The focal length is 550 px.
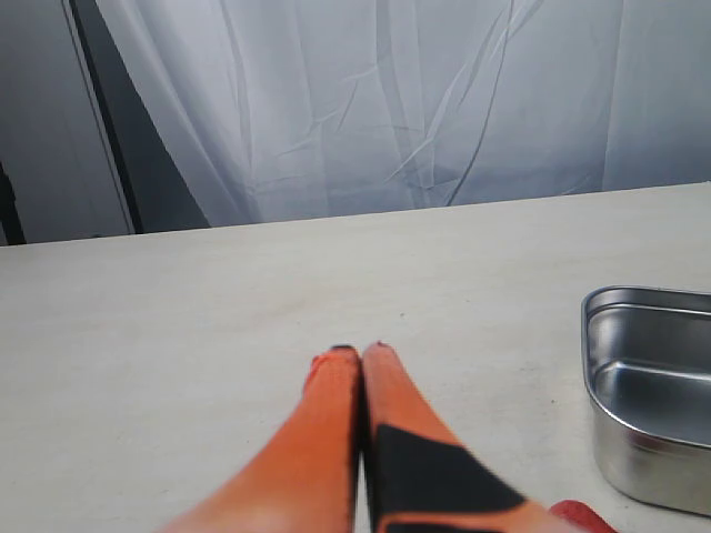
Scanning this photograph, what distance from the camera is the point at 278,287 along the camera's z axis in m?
0.552

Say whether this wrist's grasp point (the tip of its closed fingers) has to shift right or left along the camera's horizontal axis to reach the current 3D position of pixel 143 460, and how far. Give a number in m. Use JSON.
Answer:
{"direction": "left", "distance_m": 0.142}

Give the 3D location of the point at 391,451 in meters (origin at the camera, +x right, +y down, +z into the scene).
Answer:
(0.005, 0.029, 0.077)

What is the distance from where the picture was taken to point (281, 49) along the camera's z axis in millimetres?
685

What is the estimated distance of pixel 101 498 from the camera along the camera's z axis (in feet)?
1.130

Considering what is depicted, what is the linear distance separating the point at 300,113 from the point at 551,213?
1.123 feet

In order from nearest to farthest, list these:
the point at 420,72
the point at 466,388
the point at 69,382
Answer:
the point at 466,388 → the point at 69,382 → the point at 420,72

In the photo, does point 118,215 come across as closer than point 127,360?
No

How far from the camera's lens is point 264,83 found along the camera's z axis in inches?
27.65

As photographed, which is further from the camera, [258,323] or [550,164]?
[550,164]

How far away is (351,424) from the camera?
8.6 centimetres

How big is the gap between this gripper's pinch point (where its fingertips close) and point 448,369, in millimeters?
322

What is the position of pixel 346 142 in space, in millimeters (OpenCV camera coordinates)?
(-11, -134, 739)

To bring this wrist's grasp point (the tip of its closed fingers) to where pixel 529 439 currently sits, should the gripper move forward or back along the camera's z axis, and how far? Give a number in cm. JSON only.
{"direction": "forward", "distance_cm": 24.1}

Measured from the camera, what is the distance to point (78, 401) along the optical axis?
1.395 ft

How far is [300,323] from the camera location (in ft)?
1.618

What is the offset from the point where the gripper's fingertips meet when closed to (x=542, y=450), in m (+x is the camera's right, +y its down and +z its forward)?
(0.118, 0.101, 0.233)

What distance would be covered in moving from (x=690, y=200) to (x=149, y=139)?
0.718m

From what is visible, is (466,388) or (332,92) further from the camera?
(332,92)

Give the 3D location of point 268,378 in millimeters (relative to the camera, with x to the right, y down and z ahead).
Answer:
(-68, 107, 431)

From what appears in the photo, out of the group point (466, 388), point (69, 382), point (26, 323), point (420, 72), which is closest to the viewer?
point (466, 388)

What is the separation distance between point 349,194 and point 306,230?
127 mm

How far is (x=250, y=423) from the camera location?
0.390 meters

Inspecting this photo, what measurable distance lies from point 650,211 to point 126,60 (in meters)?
0.682

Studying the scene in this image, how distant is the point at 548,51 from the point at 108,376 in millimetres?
620

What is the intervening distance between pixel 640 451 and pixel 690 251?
355mm

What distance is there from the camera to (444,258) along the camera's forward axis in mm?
583
